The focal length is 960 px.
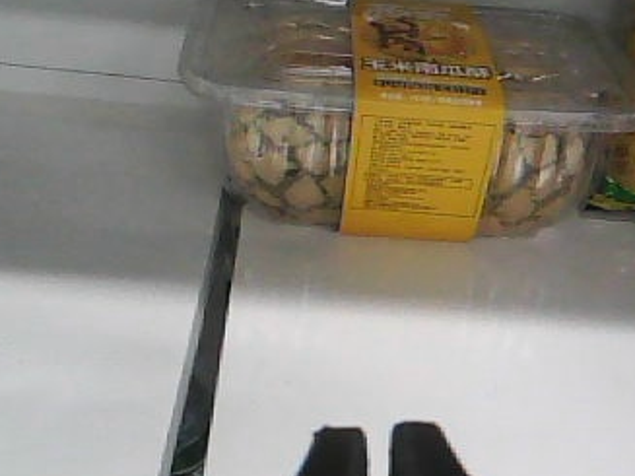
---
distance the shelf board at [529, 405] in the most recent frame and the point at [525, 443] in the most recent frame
2.5 centimeters
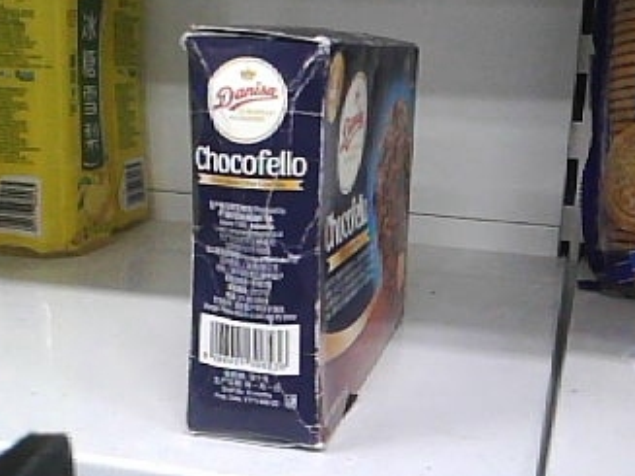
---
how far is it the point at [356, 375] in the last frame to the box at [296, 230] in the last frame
8.0 centimeters
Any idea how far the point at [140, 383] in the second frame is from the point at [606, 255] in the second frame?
24.9 centimeters
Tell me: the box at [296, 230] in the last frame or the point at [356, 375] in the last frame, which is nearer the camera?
the box at [296, 230] in the last frame
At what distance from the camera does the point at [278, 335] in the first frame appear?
44.1 centimeters
